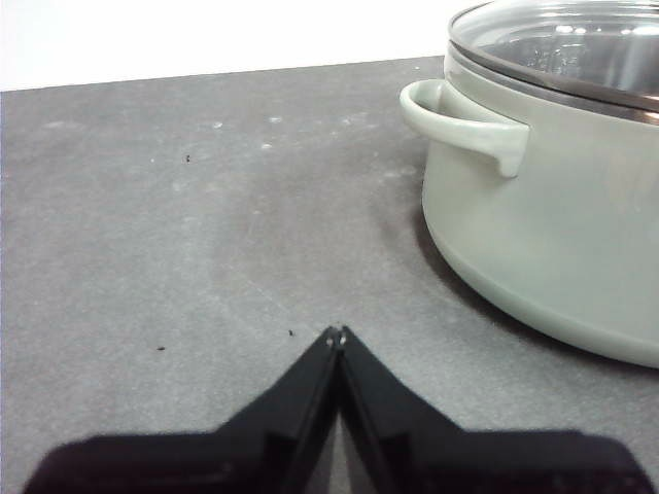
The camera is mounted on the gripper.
(1) right of the claw: the lid at (589, 48)?
(A) No
(B) Yes
Solution: (B)
(2) how far is the pot at (541, 118) in front of gripper along the direction its pointing
(A) 8.4 cm
(B) 4.4 cm
(C) 2.3 cm
(D) 16.0 cm
Solution: (A)
(3) How far to the left or right of where the gripper is pointing is the pot at (541, 118)?
(A) 8.3 cm to the right
(B) 8.3 cm to the left
Solution: (A)
(4) Is the gripper going to be short of the lid at (589, 48) even after moving 10 cm in the direction it points?
(A) No
(B) Yes
Solution: (B)
